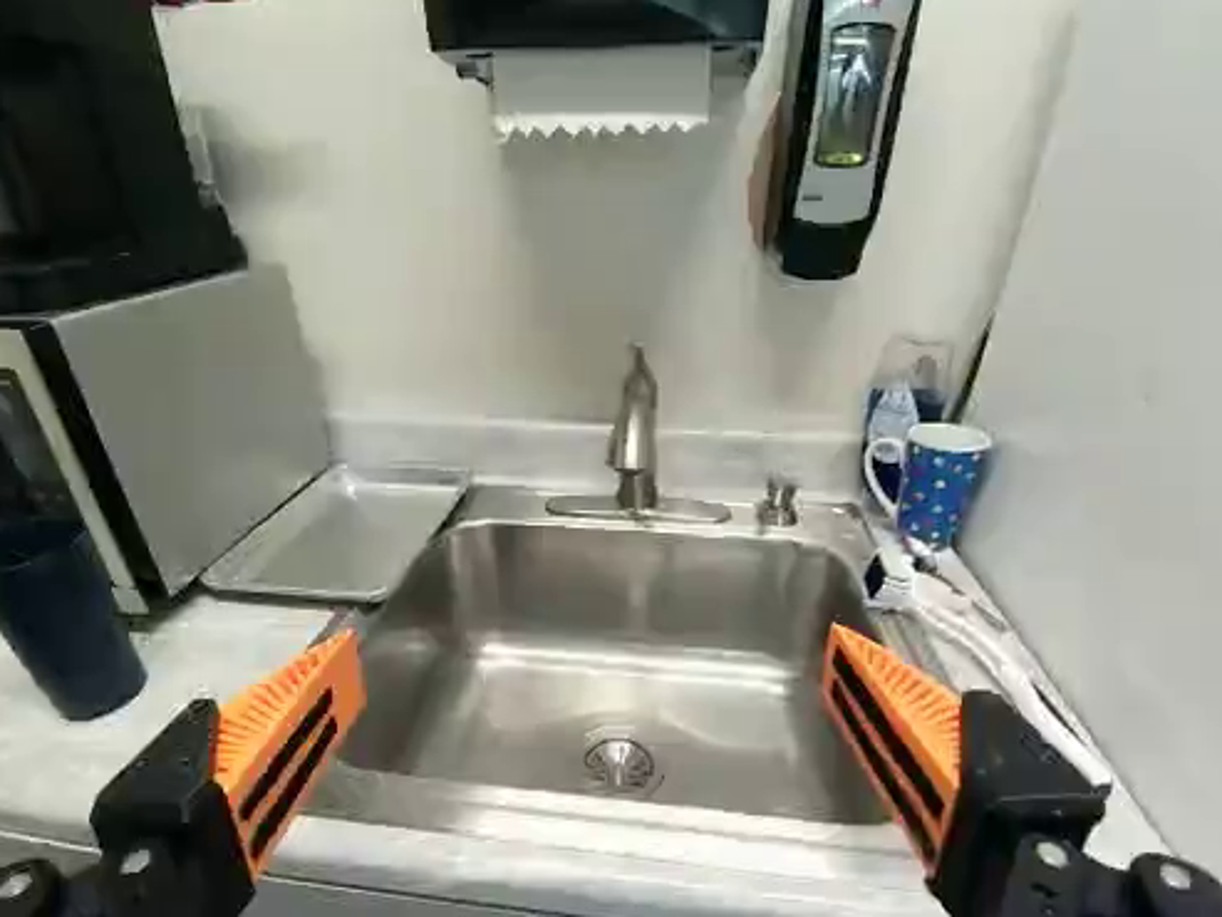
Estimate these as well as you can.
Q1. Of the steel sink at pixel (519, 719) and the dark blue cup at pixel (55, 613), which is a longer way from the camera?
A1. the steel sink

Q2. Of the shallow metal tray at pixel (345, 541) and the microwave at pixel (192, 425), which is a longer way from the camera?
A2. the shallow metal tray

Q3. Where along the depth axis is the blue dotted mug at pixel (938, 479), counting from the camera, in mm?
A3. About 679 mm from the camera.

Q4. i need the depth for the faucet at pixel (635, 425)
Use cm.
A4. It's about 76.1 cm away.

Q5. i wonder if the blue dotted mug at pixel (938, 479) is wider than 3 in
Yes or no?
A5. yes

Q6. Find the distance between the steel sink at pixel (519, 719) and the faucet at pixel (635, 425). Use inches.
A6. The distance is about 16.3 in.

